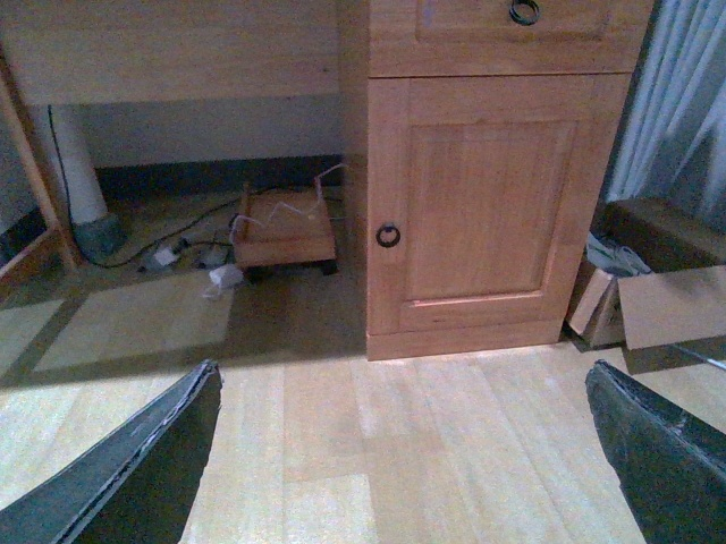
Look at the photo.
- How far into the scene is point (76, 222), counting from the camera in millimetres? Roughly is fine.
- 1369 mm
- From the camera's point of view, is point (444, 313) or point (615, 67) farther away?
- point (444, 313)
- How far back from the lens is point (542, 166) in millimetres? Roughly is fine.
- 749 mm
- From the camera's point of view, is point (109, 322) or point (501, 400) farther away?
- point (109, 322)
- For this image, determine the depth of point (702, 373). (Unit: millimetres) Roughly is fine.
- 838 mm
